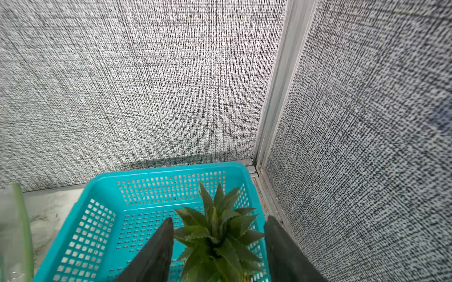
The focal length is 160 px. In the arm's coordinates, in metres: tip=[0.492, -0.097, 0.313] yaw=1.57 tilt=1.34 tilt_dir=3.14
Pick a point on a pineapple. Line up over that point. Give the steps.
Pineapple: at (215, 235)
Where the gripper would land: (218, 271)
Error right in the picture ≈ -0.004 m
Error up in the picture ≈ 0.023 m
Picture right, in the arm's axes = (cos(yaw), sin(yaw)) = (cos(1.57), sin(1.57)) = (0.001, 1.000)
Picture up, in the arm's axes = (-sin(yaw), cos(yaw)) = (-1.000, 0.001)
Move = error right * picture right + error up * picture up = -0.004 * (0.001, 1.000) + 0.023 * (-1.000, 0.001) = (-0.023, -0.004) m
Goal = tip + move = (0.492, -0.097) + (-0.023, -0.004) = (0.469, -0.101) m
Distance to move = sqrt((-0.023)^2 + (-0.004)^2) = 0.023 m
Lined up to begin with (within 0.02 m)? 0.023 >= 0.02, so no
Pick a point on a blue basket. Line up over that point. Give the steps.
Blue basket: at (126, 202)
Where the gripper would land: (218, 271)
Error right in the picture ≈ -0.228 m
Error up in the picture ≈ 0.160 m
Picture right, in the arm's axes = (cos(yaw), sin(yaw)) = (cos(1.57), sin(1.57)) = (0.001, 1.000)
Picture up, in the arm's axes = (-sin(yaw), cos(yaw)) = (-1.000, 0.001)
Move = error right * picture right + error up * picture up = -0.228 * (0.001, 1.000) + 0.160 * (-1.000, 0.001) = (-0.160, -0.228) m
Goal = tip + move = (0.492, -0.097) + (-0.160, -0.228) = (0.332, -0.325) m
Distance to move = sqrt((-0.160)^2 + (-0.228)^2) = 0.279 m
Lined up to begin with (within 0.02 m)? 0.279 >= 0.02, so no
